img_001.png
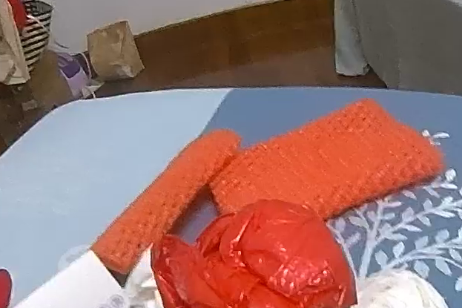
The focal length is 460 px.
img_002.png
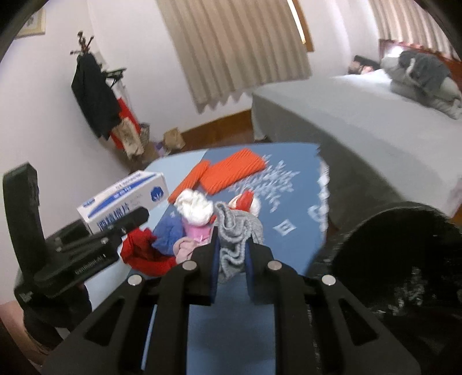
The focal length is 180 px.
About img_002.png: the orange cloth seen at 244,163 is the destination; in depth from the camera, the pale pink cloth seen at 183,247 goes farther
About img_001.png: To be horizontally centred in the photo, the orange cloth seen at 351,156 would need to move left.
